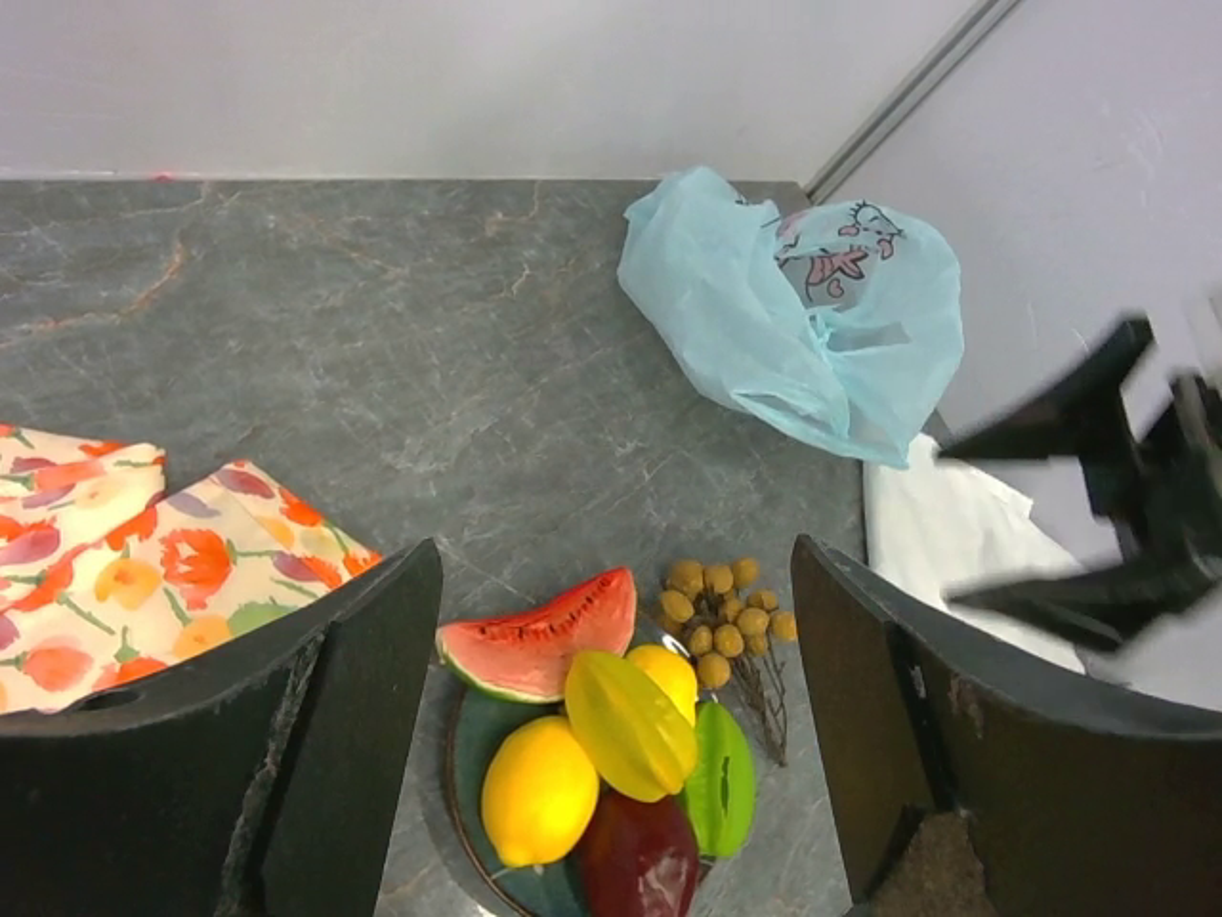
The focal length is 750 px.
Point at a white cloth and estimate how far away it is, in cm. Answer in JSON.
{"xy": [948, 526], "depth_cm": 79.5}
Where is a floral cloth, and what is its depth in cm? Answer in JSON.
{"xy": [125, 581], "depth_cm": 40.1}
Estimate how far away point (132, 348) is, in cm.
49.1
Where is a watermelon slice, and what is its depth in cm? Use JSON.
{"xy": [516, 658], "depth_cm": 46.7}
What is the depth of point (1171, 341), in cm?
76.1
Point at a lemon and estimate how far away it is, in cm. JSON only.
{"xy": [541, 782], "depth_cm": 42.7}
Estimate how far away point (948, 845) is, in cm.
7.8
